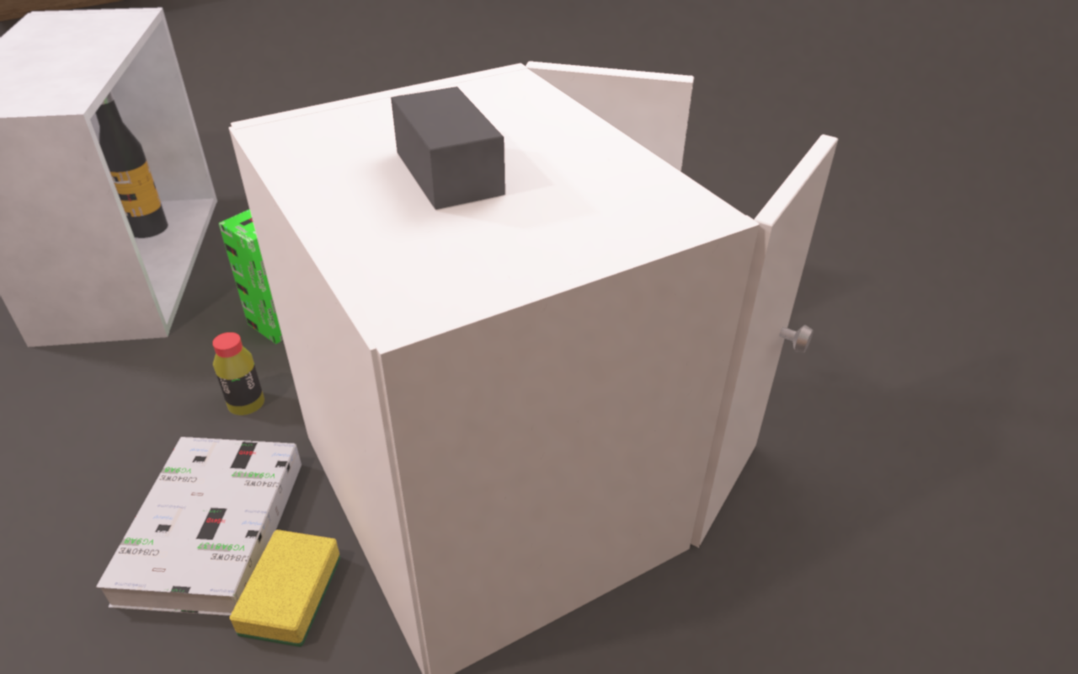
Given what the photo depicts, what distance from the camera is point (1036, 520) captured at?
0.86 m

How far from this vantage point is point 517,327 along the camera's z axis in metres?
0.51

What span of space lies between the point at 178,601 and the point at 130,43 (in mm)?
730

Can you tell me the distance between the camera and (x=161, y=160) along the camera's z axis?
129.1cm

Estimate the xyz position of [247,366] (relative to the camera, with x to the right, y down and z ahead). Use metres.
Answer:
(-0.344, 0.035, 0.932)

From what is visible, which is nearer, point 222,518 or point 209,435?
point 222,518

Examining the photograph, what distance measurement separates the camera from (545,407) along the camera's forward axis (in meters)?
0.57

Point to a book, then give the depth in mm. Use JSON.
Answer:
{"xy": [202, 526], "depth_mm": 797}

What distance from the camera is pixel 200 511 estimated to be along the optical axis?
0.81 metres

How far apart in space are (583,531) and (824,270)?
0.71m

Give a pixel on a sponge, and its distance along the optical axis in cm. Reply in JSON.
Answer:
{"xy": [286, 588], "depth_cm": 74.8}

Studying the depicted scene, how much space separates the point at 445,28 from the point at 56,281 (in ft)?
4.33

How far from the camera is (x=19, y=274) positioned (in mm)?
991

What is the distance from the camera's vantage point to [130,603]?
0.76 m

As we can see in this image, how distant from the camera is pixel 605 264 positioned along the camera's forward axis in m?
0.53

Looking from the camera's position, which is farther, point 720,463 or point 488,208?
point 720,463

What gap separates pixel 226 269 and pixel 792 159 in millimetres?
1025

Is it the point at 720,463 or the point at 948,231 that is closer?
the point at 720,463

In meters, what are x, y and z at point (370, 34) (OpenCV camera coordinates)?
(-0.424, -0.762, 2.000)
